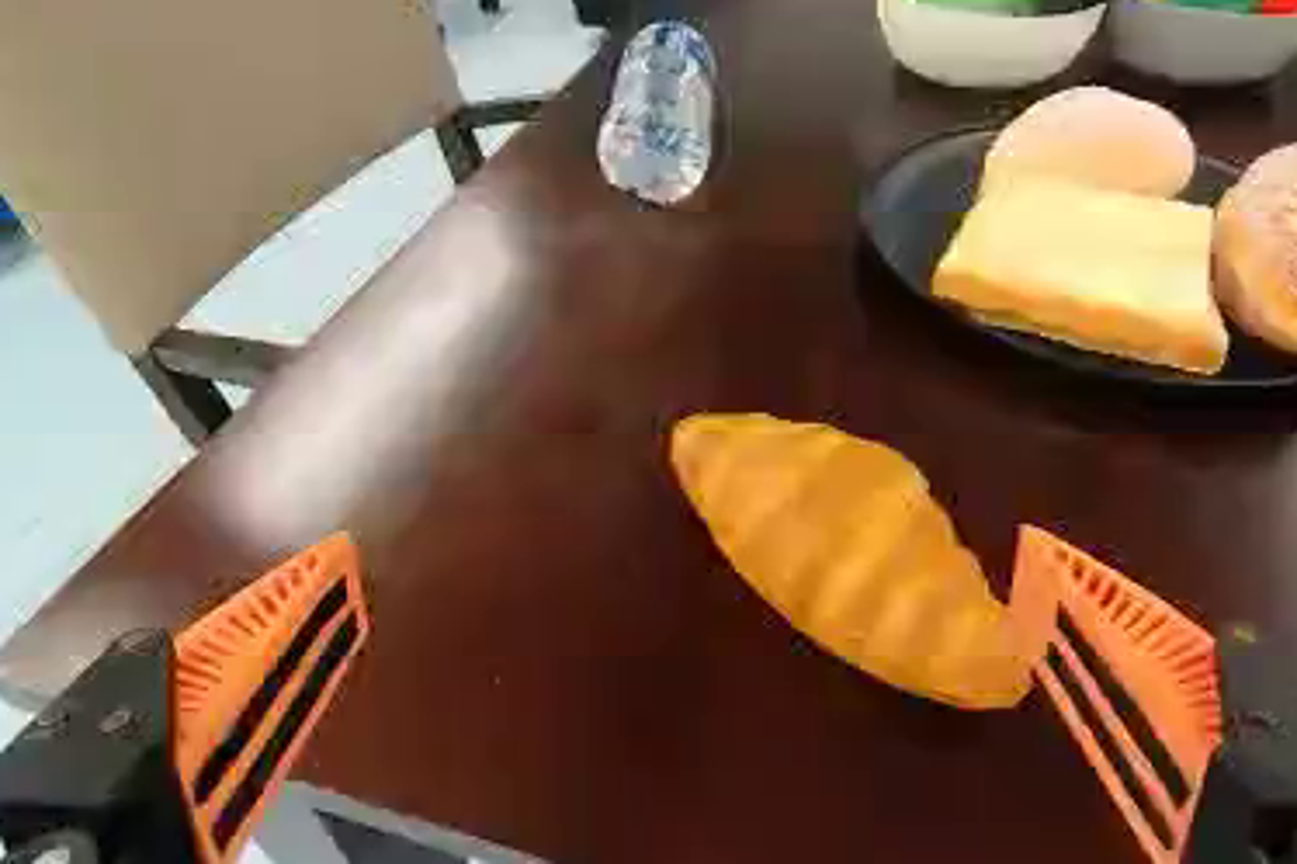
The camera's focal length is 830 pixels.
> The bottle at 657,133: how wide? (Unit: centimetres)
6.2 cm
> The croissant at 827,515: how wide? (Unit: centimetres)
6.1 cm
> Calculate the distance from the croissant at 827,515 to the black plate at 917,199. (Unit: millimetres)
272 mm
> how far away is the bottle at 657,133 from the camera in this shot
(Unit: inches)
18.4 in
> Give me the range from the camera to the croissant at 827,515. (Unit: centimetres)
25.4 cm
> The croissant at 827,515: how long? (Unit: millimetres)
130 mm
